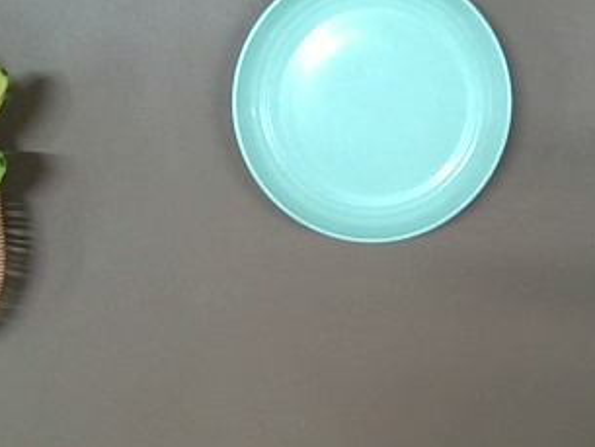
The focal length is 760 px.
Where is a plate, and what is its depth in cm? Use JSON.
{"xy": [373, 75], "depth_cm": 55.2}
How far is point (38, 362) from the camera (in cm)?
61.4
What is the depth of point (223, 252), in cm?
59.0
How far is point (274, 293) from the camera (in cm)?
59.7
